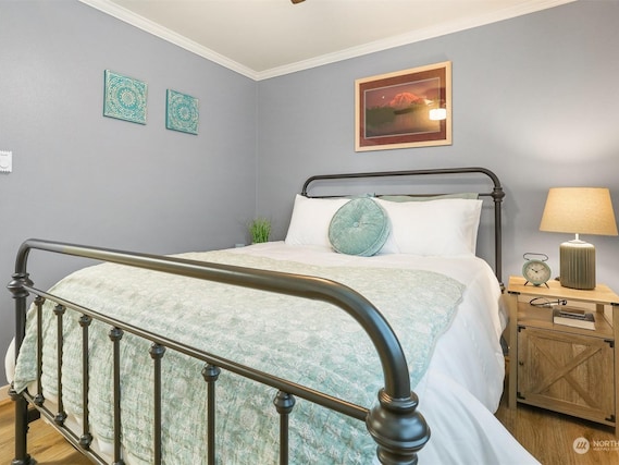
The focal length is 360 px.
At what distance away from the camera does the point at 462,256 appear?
2.05 metres

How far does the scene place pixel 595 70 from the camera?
2164mm

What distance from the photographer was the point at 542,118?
90.9 inches

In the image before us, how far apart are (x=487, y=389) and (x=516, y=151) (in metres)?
1.70

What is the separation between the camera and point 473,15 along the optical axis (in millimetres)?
2492

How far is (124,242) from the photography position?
8.08 feet

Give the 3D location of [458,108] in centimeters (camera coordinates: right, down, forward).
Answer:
(108, -90, 259)

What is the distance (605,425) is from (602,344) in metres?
0.38

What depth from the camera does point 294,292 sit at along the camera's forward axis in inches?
24.6

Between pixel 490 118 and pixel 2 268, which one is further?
pixel 490 118

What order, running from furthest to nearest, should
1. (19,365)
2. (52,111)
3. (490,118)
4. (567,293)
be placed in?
(490,118) > (52,111) > (567,293) > (19,365)

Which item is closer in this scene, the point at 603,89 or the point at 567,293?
the point at 567,293

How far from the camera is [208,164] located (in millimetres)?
3076

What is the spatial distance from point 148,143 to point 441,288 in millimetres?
2288

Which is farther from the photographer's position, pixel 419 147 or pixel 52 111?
pixel 419 147

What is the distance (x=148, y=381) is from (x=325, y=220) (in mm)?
1743

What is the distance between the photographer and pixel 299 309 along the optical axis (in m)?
0.95

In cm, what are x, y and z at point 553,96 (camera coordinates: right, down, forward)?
(155, -87, 228)

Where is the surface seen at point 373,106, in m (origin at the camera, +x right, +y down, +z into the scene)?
(0.52, -1.03, 2.92)

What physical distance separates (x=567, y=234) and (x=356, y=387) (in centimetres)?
220

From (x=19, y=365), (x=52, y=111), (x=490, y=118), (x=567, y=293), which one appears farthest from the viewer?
(x=490, y=118)

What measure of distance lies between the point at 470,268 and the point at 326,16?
1954 millimetres

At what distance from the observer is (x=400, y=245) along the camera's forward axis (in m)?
2.18
